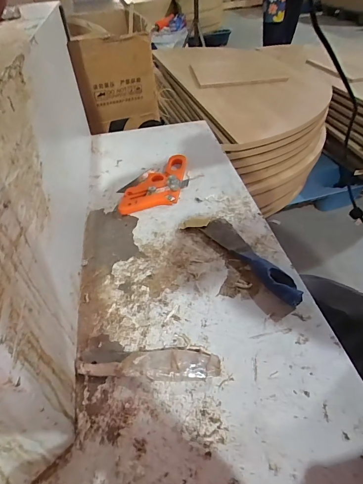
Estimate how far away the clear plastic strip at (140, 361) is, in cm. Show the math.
Edge pixels: (77, 369), (220, 362)
True size: about 14.8 cm
Size in pixels = sqrt((220 - 77)^2 + (369 - 362)^2) = 143 px
Focal length: about 310 px
Depth = focal length * true size / size in pixels = 310 * 14.8 / 143 = 32.1 cm
